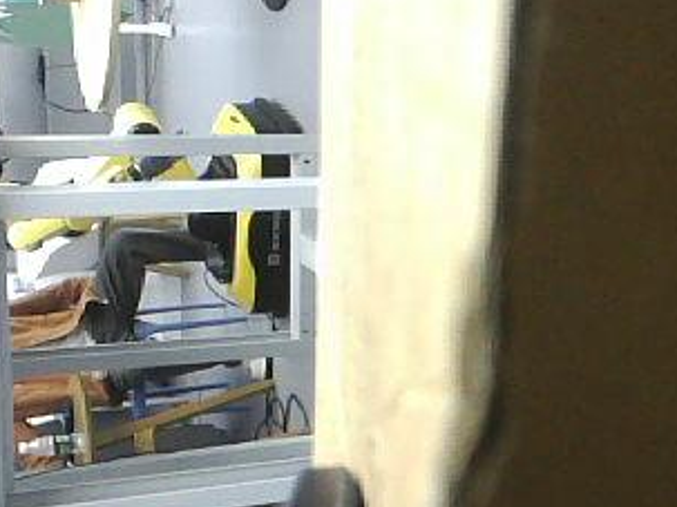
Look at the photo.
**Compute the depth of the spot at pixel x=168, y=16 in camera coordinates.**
About 474.7 cm.

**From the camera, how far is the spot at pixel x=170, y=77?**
About 469.7 cm.

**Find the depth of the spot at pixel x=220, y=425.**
About 362.2 cm.

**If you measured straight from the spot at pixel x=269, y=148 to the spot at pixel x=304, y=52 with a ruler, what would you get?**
About 32.3 cm.

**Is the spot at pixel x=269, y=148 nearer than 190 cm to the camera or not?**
No.

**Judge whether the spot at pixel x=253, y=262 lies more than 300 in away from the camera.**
No.

